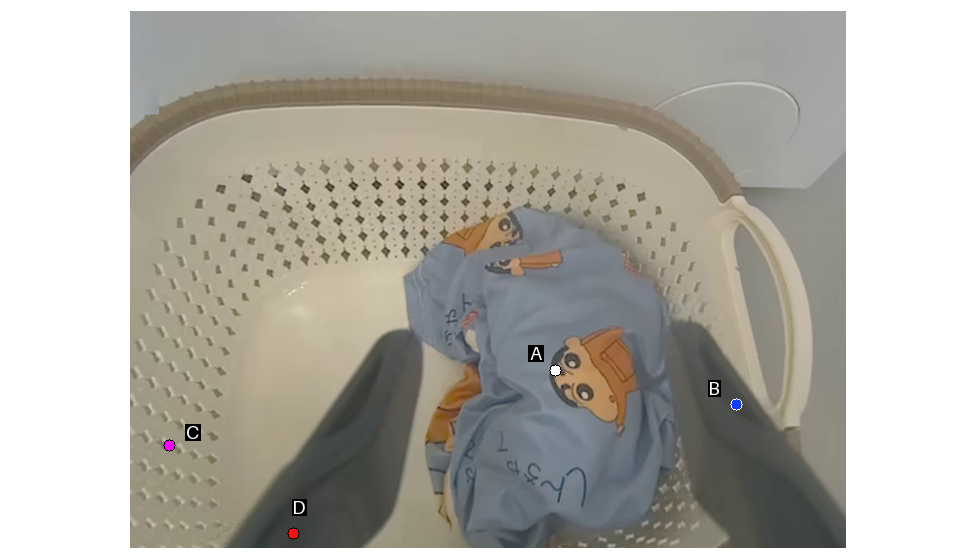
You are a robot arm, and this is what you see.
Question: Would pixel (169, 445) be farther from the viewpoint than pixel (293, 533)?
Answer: Yes

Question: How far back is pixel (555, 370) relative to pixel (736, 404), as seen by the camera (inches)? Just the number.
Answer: 8.2

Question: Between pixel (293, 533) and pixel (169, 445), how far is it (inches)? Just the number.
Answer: 10.5

